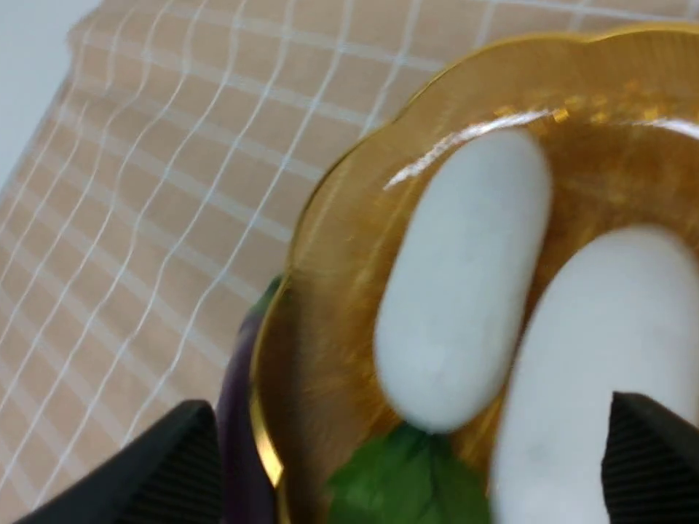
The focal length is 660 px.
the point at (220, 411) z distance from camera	29.5 cm
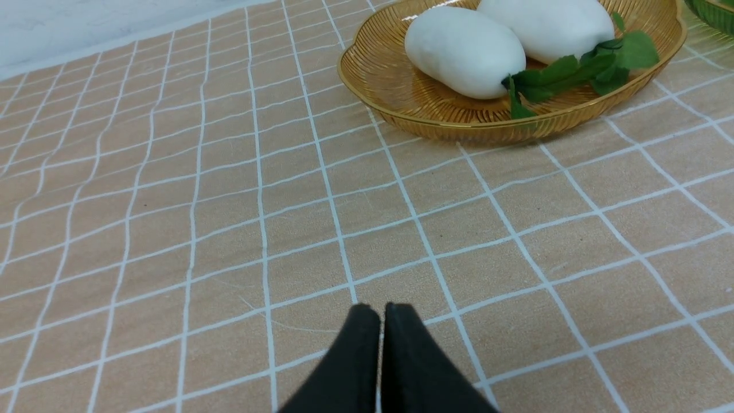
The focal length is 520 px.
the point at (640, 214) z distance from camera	28.4 cm
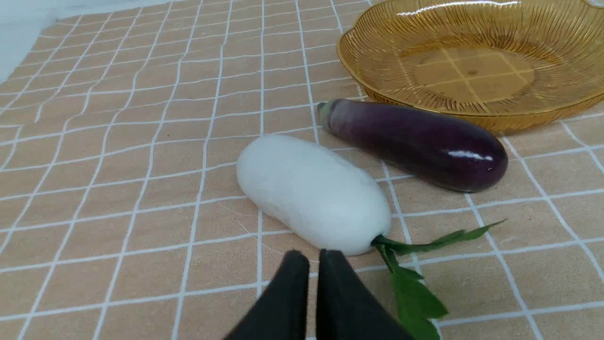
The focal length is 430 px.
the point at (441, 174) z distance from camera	28.4 cm
